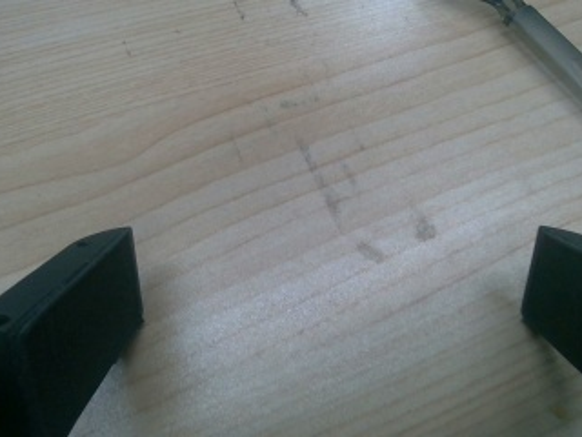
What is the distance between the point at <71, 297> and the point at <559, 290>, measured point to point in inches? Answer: 3.5
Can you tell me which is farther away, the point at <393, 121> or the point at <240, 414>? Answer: point at <393, 121>
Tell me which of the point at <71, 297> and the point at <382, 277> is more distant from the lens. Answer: point at <382, 277>
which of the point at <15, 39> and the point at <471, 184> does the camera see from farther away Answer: point at <15, 39>
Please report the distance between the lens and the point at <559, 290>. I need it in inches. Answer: 3.0
